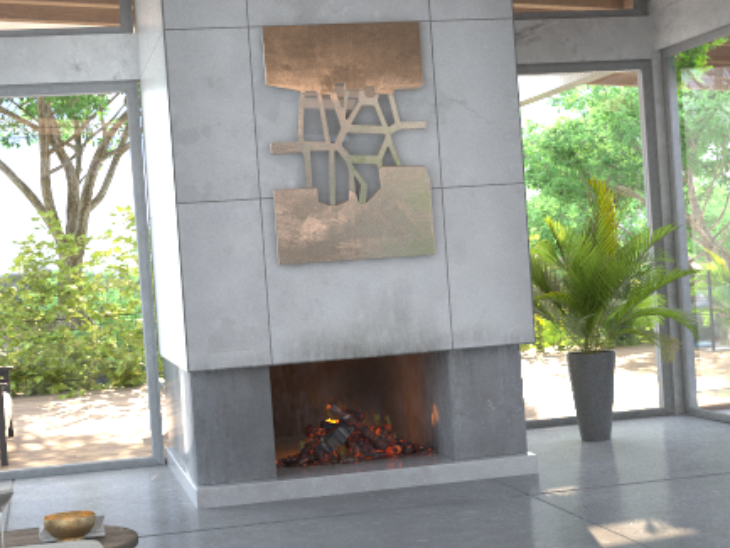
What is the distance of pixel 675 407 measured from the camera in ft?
36.8

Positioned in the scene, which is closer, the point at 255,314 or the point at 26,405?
the point at 255,314

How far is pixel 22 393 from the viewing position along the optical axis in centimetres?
1027

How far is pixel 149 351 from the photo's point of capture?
410 inches

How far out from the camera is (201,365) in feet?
27.5

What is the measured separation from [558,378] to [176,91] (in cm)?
411

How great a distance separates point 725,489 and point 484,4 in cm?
311

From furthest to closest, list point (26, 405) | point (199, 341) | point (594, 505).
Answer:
point (26, 405) → point (199, 341) → point (594, 505)

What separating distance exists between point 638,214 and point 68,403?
4.40m

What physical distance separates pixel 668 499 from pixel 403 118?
8.70ft

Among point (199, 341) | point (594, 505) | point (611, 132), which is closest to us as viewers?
point (594, 505)

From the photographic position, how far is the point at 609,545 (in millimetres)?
6552

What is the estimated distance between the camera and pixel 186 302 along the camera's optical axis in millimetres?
8361

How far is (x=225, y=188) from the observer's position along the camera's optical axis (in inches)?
331

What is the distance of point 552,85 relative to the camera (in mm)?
11084

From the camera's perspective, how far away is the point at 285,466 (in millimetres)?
9069

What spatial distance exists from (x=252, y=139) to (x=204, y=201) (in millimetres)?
443

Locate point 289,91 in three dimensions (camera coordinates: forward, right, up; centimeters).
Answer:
(849, -43, 103)

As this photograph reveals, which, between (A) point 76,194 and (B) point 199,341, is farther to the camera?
(A) point 76,194

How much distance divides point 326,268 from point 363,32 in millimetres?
1363

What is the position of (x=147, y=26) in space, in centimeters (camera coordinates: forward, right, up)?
(938, -136, 155)

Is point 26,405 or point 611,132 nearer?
point 26,405

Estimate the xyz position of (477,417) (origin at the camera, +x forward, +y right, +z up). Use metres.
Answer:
(8.85, 0.67, -0.85)
